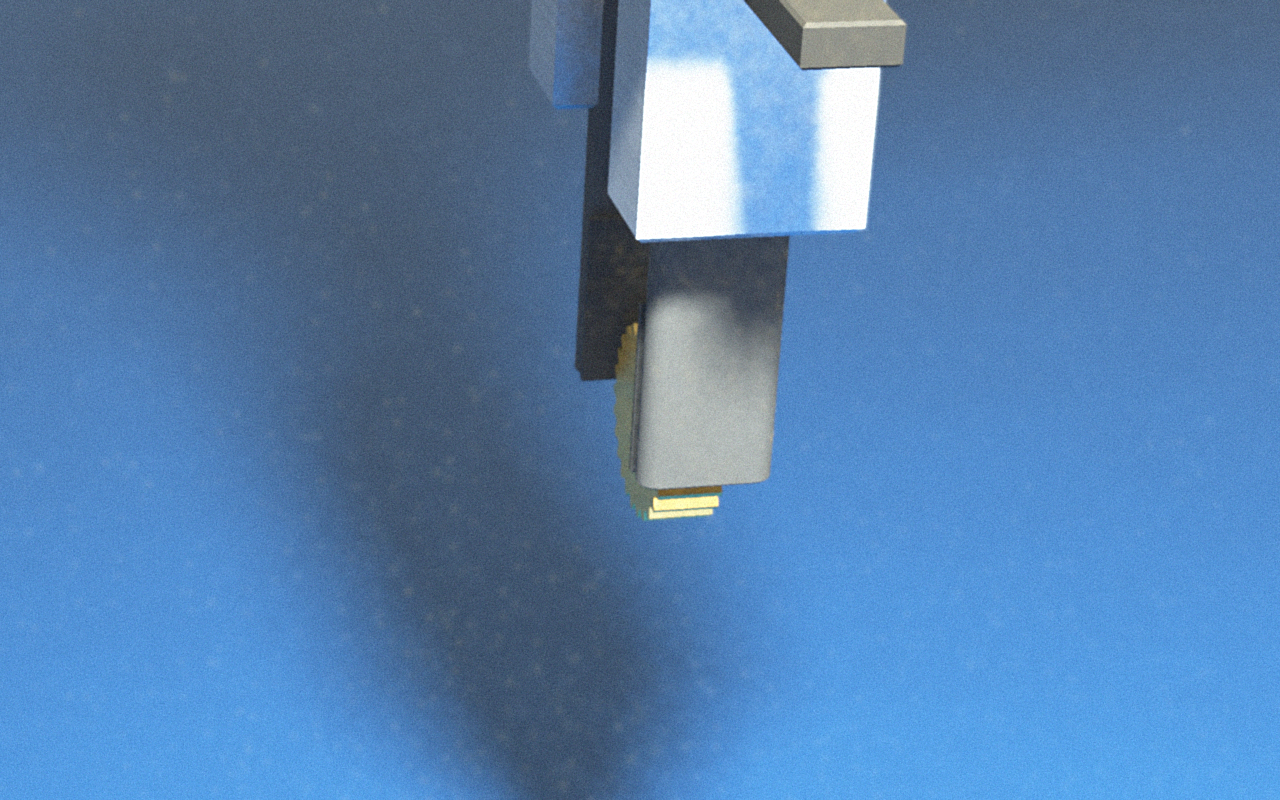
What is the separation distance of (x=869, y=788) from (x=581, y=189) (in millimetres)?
483

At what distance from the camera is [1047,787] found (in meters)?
0.633

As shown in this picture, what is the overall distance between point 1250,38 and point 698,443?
87.7cm

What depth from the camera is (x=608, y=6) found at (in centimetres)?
47.3

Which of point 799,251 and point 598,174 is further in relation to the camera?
point 799,251

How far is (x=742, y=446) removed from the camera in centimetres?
46.6

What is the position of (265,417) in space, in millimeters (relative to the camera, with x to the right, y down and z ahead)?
(-98, 5, 865)

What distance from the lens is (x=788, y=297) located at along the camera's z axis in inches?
37.86

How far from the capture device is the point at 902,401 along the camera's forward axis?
865 mm

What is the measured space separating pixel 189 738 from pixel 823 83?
28.2 centimetres

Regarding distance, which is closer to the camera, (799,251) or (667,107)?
(667,107)

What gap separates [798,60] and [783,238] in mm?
63

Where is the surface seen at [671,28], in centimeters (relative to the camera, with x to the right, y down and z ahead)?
(0.4, -4.8, 42.3)

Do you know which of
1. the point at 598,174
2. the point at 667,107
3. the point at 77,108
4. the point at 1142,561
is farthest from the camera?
the point at 77,108

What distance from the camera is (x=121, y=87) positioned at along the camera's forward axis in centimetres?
126.2

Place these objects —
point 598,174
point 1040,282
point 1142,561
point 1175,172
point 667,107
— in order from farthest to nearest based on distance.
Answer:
point 1175,172, point 1040,282, point 1142,561, point 598,174, point 667,107

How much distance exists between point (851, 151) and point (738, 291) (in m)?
0.029

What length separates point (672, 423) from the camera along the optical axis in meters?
0.462

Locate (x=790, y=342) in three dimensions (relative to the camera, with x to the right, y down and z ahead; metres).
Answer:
(0.042, -0.016, 0.918)

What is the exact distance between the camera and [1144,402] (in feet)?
2.818

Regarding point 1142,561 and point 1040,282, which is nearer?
point 1142,561

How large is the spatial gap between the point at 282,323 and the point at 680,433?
499 millimetres

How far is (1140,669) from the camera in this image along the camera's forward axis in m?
0.687
